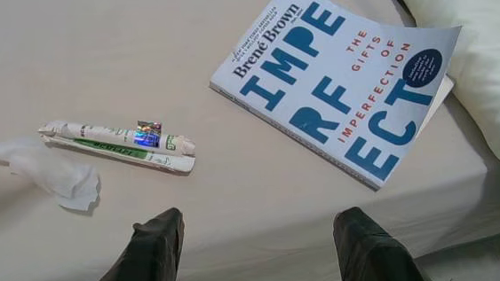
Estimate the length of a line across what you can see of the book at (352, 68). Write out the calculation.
True size ≈ 18.7 cm
Opposite edges: (262, 11), (426, 114)
Size in pixels = sqrt((426 - 262)^2 + (114 - 11)^2) = 194 px
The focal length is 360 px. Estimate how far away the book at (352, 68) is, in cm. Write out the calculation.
Depth = focal length * true size / size in pixels = 360 * 18.7 / 194 = 34.7 cm
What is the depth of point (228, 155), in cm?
33.6
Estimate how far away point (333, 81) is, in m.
0.34
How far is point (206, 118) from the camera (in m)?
0.35
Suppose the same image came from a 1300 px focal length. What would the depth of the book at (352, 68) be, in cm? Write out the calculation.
Depth = focal length * true size / size in pixels = 1300 * 18.7 / 194 = 125.3 cm
